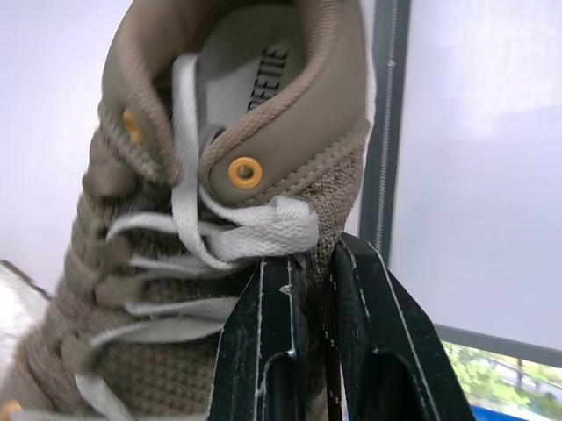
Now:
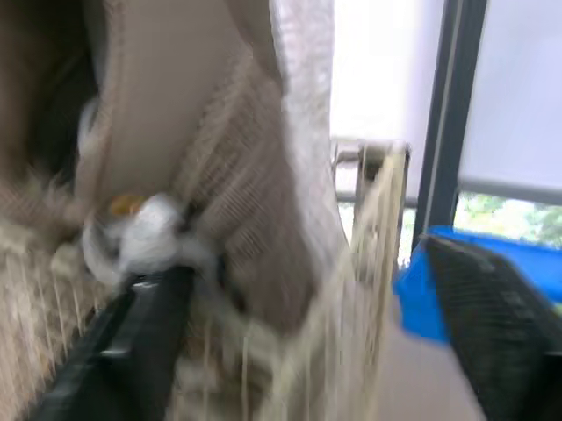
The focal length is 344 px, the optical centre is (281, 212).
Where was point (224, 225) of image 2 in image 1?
moved
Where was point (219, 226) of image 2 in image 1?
moved
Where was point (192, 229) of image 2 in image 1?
moved
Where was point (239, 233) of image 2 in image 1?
moved
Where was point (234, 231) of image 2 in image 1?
moved
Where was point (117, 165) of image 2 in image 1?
moved
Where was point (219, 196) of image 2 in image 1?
moved
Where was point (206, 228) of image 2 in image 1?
moved
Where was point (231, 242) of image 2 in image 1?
moved
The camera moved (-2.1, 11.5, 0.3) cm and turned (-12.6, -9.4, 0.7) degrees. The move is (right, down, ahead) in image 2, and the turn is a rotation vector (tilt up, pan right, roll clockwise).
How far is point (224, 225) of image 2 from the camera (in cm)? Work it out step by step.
Match in image 1: it moved, so can't triangulate
Estimated depth ~ 8.7 cm
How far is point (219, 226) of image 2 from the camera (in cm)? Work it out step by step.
Match in image 1: it moved, so can't triangulate
Estimated depth ~ 8.7 cm
